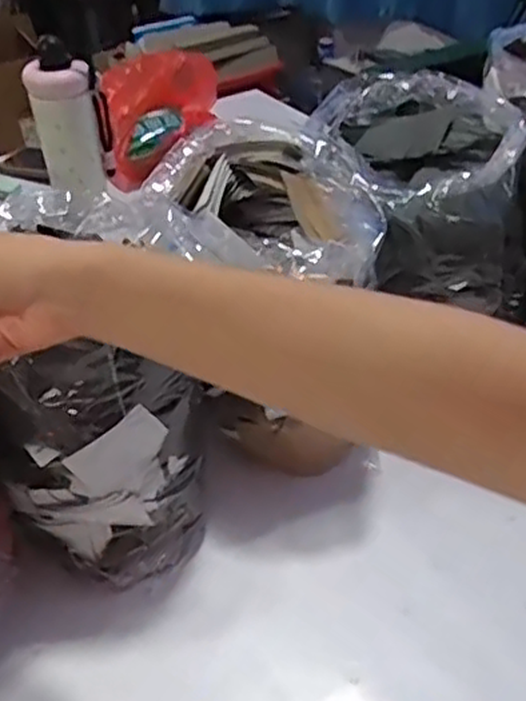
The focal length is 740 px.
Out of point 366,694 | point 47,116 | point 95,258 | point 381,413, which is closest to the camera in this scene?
point 381,413

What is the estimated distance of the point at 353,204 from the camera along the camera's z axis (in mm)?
601

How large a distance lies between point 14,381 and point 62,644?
0.200m

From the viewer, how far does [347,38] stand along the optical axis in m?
2.683

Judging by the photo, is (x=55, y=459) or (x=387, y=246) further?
(x=387, y=246)

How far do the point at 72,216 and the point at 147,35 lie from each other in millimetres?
1836

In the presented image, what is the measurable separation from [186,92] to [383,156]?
0.551 metres

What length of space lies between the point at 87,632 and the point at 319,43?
2.531 meters

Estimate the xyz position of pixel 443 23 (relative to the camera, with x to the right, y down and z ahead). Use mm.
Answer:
(591, -1066, 2505)

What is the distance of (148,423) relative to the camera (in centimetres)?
51.9

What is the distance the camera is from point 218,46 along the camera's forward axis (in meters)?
2.316

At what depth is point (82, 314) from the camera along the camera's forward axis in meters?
0.364

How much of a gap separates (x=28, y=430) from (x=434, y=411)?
0.995 feet

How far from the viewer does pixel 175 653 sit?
519 mm

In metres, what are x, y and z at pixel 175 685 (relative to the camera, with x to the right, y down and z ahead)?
(-0.060, 0.231, 0.500)

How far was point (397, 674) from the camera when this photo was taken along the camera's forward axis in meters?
0.507

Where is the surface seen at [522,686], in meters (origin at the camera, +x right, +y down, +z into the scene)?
(0.178, 0.230, 0.497)

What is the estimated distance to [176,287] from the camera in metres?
0.340

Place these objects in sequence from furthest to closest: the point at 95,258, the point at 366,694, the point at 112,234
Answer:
the point at 112,234, the point at 366,694, the point at 95,258

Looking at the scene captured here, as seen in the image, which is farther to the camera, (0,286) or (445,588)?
(445,588)

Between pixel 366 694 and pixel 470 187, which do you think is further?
pixel 470 187

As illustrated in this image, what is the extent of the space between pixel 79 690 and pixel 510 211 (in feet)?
1.687

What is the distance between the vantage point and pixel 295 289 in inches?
12.85
